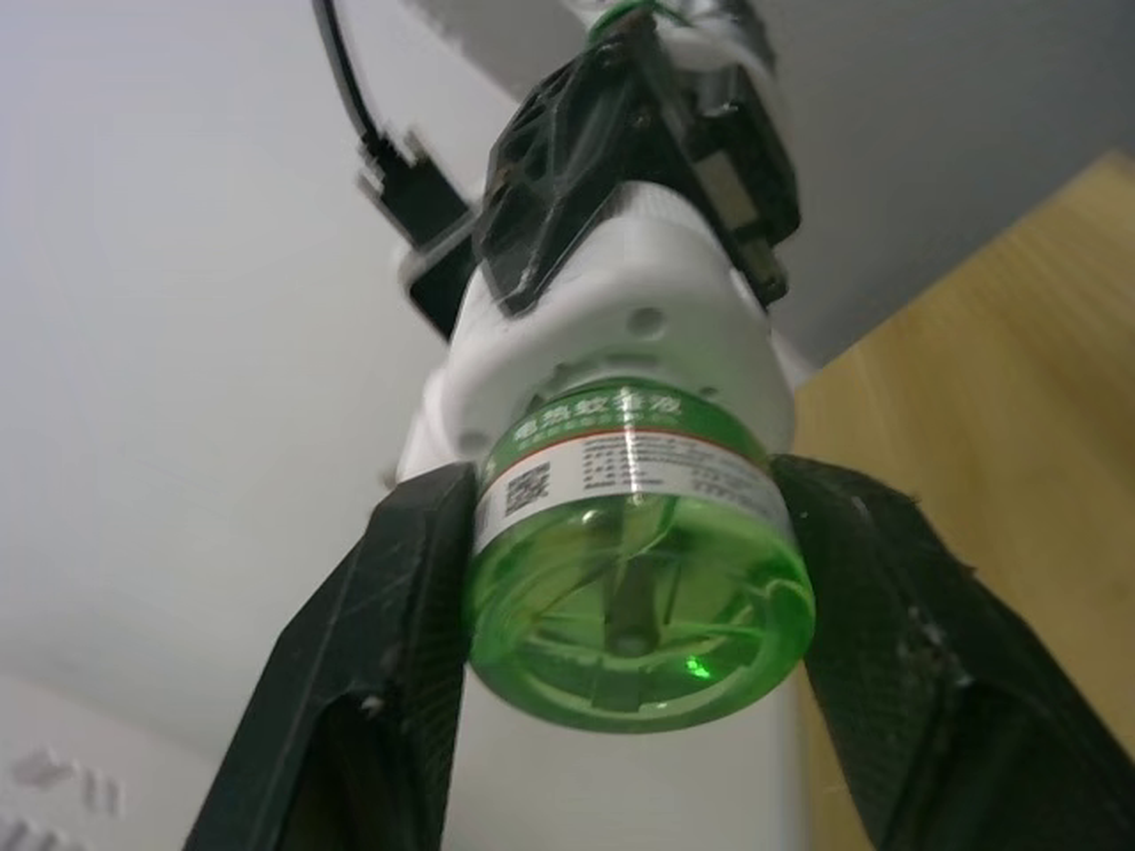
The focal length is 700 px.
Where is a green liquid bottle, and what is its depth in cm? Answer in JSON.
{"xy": [589, 523], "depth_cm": 7.3}
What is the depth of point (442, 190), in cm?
18.9
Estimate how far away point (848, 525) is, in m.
0.07
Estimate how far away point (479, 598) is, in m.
0.08
